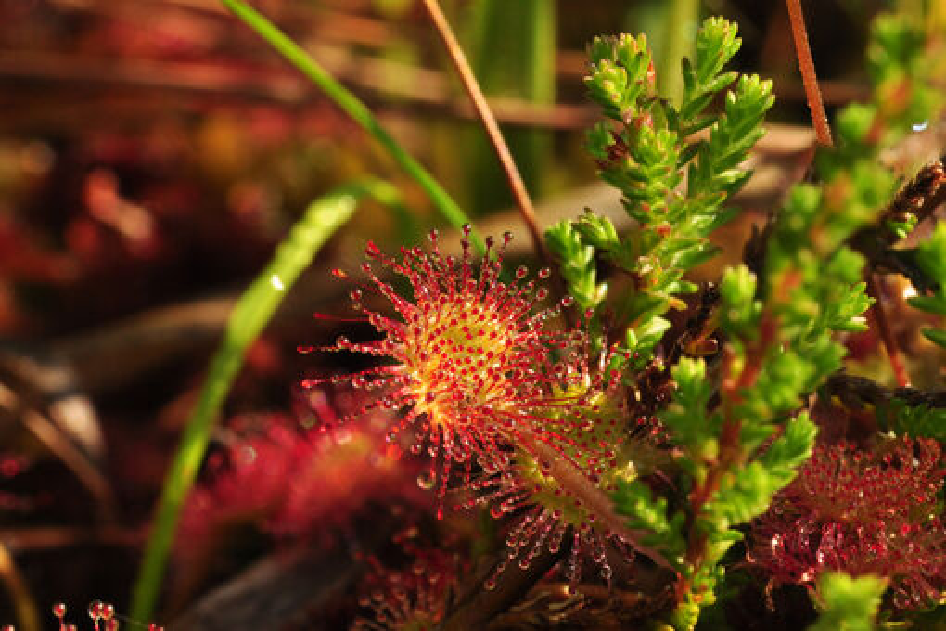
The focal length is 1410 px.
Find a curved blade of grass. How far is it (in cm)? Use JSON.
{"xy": [232, 362], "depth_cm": 12.0}
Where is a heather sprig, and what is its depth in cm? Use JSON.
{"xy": [659, 175], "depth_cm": 8.6}
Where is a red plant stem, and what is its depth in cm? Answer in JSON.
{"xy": [887, 333], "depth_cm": 10.0}
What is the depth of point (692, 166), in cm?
8.7
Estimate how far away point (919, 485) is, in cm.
8.8
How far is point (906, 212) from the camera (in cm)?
9.0
